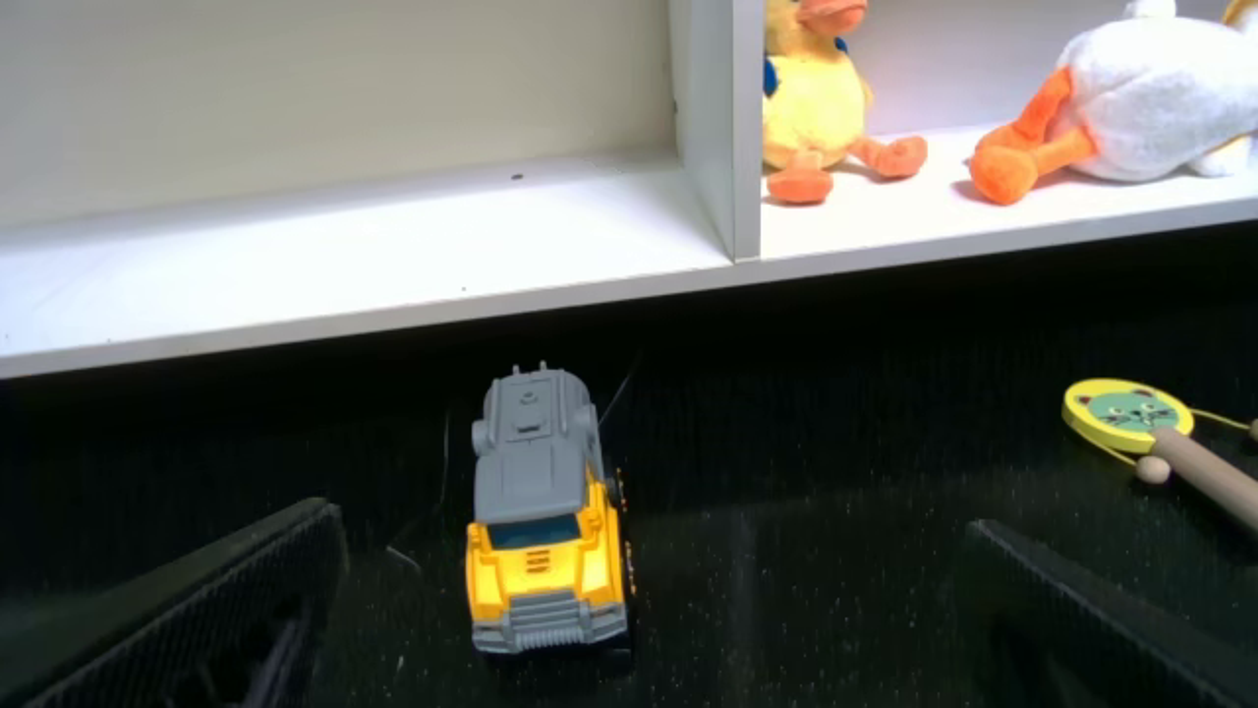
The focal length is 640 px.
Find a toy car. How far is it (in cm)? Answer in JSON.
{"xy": [547, 563], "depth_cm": 22.3}
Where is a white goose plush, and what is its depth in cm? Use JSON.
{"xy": [1143, 109], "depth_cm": 29.5}
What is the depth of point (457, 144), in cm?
44.0
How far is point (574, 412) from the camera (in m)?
0.258
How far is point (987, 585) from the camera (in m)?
0.089
